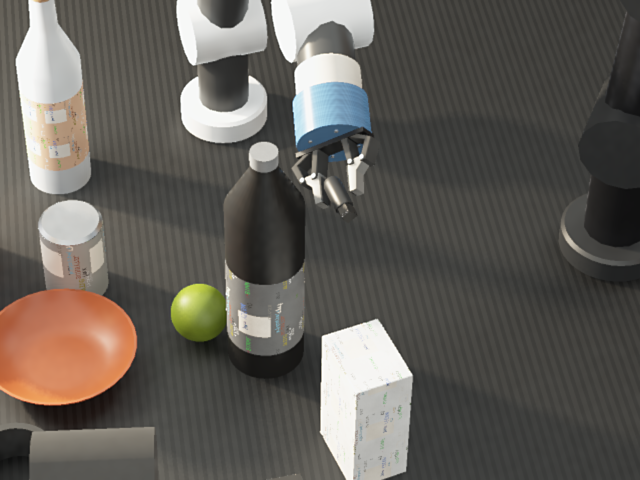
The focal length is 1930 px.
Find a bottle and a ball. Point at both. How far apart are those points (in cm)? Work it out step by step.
Bottle: at (265, 268), depth: about 207.6 cm
Ball: at (199, 312), depth: about 219.6 cm
Gap in the image plane: about 9.4 cm
Depth gap = 219.6 - 207.6 = 12.0 cm
Distance = sqrt(gap in the image plane^2 + depth gap^2) = sqrt(9.4^2 + 12.0^2) = 15.2 cm
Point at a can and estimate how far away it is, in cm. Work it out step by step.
Location: (73, 247)
Edge pixels: (68, 201), (76, 288)
Size in pixels = sqrt((76 - 68)^2 + (288 - 201)^2) = 87 px
Real size: about 10.1 cm
Depth = focal length * real size / size in pixels = 1930 * 10.1 / 87 = 224.1 cm
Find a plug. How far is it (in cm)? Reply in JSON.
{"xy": [340, 198], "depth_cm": 205.2}
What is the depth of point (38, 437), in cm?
169.0
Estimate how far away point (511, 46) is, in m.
2.632
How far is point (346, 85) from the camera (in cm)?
208.4
